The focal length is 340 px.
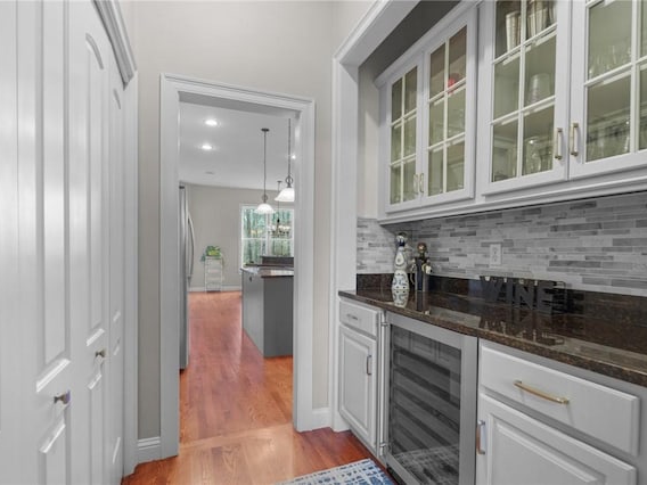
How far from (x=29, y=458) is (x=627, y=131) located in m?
1.76

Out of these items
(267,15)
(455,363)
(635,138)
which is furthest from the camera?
(267,15)

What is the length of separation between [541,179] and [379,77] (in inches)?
55.0

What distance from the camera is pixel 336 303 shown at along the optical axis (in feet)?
7.18

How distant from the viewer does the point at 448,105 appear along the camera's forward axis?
177 cm

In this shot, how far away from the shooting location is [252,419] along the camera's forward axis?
7.51 feet

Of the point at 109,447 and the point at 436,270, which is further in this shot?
the point at 436,270

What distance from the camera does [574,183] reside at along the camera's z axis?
1213mm

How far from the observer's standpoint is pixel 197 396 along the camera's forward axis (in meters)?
2.61

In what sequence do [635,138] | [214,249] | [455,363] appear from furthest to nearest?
[214,249] → [455,363] → [635,138]

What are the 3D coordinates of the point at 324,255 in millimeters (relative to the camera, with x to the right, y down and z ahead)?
(0, 87, 2228)

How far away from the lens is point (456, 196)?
1.69m

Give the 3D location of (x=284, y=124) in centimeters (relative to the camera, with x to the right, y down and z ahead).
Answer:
(-53, -157, 447)

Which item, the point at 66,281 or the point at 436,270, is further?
the point at 436,270

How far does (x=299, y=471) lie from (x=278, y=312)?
1935 millimetres

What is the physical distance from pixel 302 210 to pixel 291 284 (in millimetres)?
1702

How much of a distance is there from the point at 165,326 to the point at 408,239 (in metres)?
1.64

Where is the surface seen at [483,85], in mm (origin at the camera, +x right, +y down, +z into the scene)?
(720, -708, 1552)

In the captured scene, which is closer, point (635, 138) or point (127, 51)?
point (635, 138)

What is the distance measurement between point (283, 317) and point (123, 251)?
221 cm

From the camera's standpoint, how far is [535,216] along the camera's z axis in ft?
5.38

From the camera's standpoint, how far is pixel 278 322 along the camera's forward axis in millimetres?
3625

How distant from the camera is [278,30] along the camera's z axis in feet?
7.05
